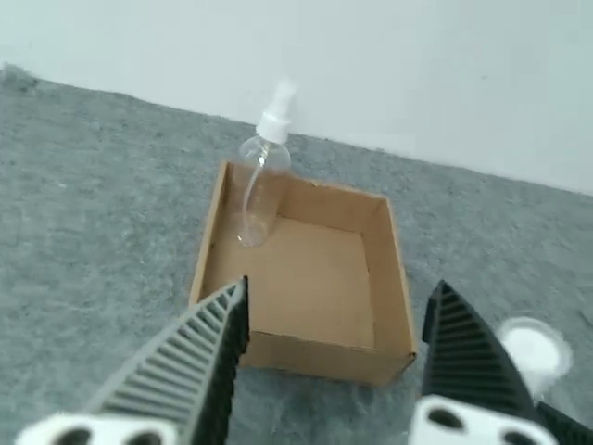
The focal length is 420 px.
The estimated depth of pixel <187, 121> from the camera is 51 centimeters.
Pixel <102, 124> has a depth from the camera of 47 centimeters.
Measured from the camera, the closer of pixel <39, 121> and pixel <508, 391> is pixel <508, 391>.
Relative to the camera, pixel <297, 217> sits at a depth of 46 centimeters.
